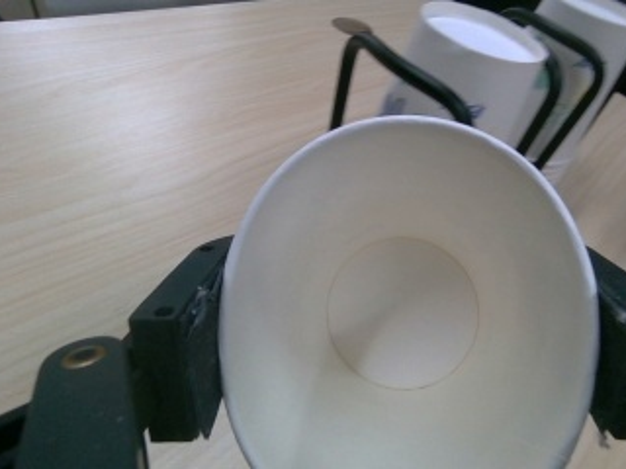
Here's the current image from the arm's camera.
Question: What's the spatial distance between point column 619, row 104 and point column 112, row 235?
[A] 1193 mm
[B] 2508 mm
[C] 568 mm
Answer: C

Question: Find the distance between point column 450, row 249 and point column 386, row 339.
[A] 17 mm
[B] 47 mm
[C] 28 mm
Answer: C

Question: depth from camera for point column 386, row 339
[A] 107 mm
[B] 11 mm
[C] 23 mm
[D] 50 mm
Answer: A

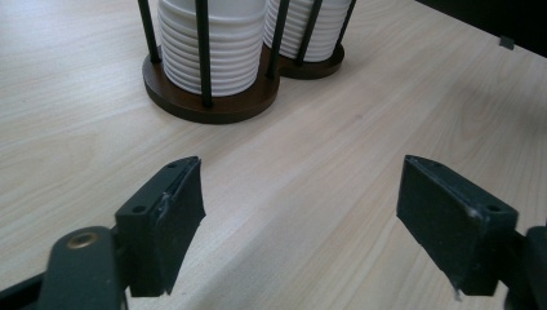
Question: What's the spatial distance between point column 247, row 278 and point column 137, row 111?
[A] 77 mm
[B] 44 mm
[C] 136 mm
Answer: C

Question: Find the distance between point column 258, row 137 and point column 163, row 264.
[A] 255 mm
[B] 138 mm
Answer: B

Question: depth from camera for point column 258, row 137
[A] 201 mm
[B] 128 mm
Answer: A

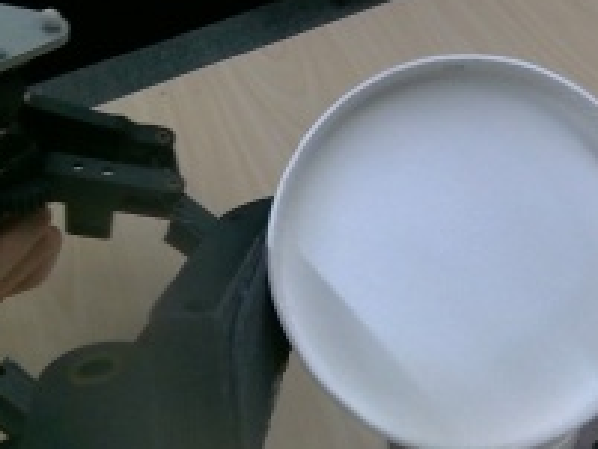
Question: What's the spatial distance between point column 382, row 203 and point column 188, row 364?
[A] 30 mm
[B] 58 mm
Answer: A

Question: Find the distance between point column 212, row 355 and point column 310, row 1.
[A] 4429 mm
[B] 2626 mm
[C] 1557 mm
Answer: C

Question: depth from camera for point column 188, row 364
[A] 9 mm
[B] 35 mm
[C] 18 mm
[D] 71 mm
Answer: D

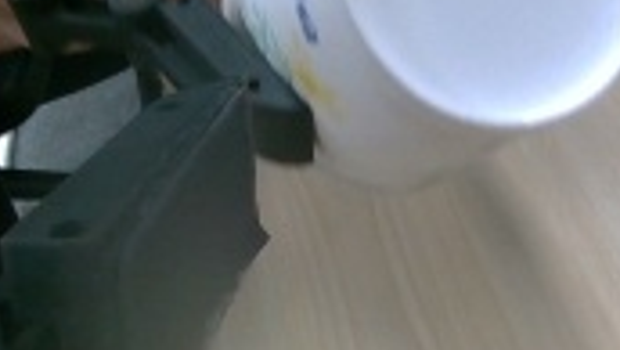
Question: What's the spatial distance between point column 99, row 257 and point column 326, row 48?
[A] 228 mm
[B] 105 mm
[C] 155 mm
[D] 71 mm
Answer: D

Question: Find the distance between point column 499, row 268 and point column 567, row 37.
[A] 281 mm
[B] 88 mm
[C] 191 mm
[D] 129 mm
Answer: D

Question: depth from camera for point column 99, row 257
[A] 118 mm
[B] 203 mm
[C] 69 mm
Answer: C

